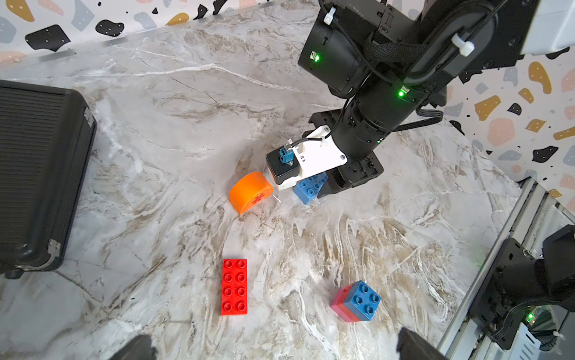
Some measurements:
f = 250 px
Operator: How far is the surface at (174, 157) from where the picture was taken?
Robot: 383mm
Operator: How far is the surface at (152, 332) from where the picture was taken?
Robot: 265mm
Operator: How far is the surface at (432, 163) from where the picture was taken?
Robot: 545mm
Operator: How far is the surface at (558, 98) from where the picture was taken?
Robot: 542mm
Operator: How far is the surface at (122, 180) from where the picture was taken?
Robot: 343mm
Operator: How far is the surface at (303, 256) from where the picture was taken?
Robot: 361mm
